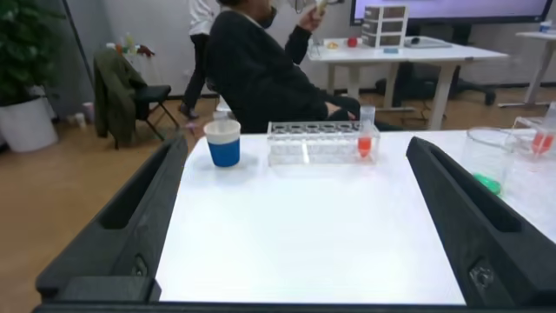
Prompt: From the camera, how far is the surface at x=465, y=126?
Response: approximately 249.0 centimetres

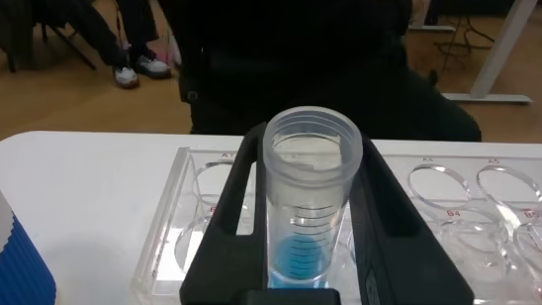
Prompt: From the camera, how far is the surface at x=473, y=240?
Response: approximately 19.2 centimetres

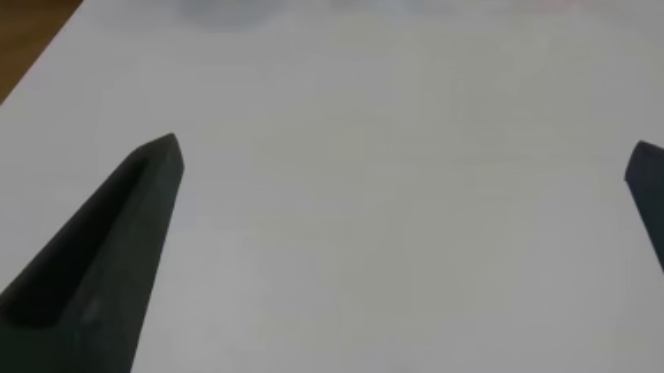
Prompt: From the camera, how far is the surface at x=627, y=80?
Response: approximately 38.5 centimetres

